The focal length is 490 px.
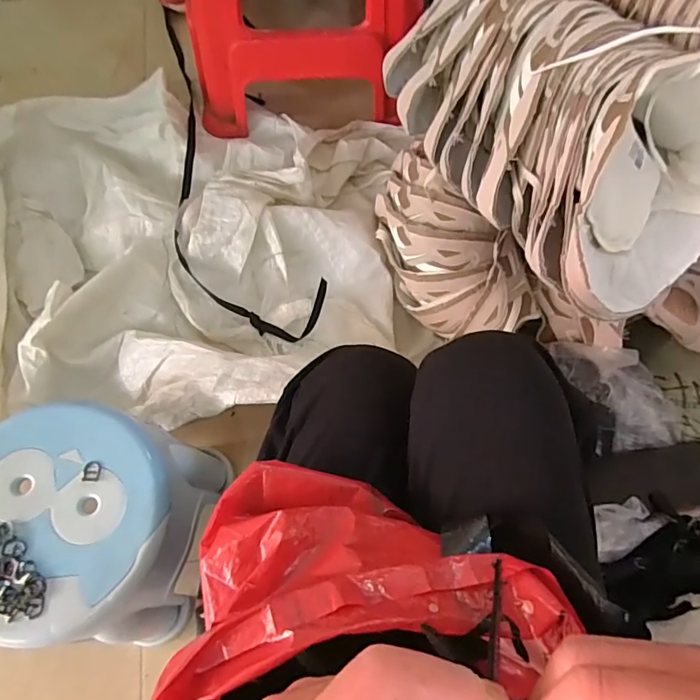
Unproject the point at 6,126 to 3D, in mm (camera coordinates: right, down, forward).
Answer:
(-580, -377, 834)

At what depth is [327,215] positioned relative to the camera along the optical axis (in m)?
0.767

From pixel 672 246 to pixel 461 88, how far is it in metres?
0.300

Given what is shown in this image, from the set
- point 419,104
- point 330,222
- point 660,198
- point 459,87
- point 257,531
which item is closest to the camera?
point 257,531

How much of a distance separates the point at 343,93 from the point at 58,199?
21.72 inches

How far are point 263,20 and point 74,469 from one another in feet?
3.180

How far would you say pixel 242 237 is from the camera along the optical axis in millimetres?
738

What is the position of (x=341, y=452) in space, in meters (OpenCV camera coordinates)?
(-0.006, 0.074, 0.352)

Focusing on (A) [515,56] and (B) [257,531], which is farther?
(A) [515,56]

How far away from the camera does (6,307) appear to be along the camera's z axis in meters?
0.714

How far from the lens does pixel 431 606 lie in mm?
230

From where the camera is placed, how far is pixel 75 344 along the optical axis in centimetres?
68.4

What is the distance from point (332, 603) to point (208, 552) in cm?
9.9

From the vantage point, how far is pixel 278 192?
0.807 meters

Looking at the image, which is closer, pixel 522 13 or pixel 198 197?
pixel 522 13

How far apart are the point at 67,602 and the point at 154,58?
0.995m

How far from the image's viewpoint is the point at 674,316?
56.8 centimetres

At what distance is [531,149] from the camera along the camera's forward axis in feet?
1.748

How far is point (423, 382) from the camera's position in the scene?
0.339m

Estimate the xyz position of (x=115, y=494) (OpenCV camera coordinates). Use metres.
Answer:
(-0.239, 0.148, 0.492)

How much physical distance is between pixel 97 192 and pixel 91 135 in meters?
0.152

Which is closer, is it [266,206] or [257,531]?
[257,531]

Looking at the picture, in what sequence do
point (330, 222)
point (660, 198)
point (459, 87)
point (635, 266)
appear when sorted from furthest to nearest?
1. point (330, 222)
2. point (459, 87)
3. point (660, 198)
4. point (635, 266)
